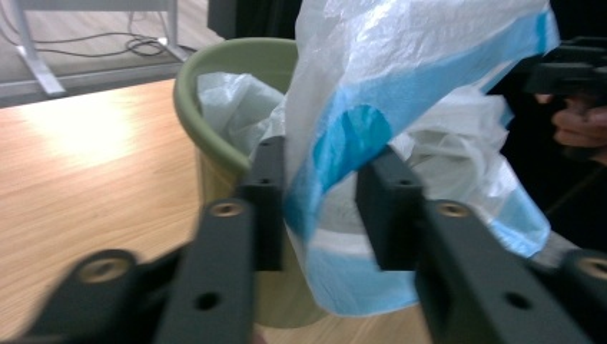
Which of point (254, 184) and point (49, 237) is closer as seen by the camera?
point (254, 184)

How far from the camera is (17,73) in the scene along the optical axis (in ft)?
4.79

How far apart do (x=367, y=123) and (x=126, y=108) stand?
1.619ft

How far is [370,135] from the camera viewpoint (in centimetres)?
9.4

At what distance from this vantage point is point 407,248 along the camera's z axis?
0.278 feet

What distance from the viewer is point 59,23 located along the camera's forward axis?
1921mm

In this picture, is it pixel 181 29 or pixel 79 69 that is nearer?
pixel 79 69

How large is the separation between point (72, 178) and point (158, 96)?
215 millimetres

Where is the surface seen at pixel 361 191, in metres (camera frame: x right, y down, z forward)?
(0.018, 0.006, 0.099)

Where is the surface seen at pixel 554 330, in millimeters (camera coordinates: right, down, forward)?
(37, 24, 46)

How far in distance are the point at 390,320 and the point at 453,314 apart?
0.978 feet

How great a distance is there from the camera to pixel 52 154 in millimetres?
376

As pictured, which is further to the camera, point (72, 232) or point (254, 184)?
point (72, 232)

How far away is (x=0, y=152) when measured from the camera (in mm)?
360

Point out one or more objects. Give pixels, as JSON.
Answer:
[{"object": "white liner", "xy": [236, 101]}, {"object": "bin", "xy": [208, 93]}]

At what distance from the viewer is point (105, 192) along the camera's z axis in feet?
1.16

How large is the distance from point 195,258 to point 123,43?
2324 mm

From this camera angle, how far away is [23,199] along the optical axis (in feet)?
1.06
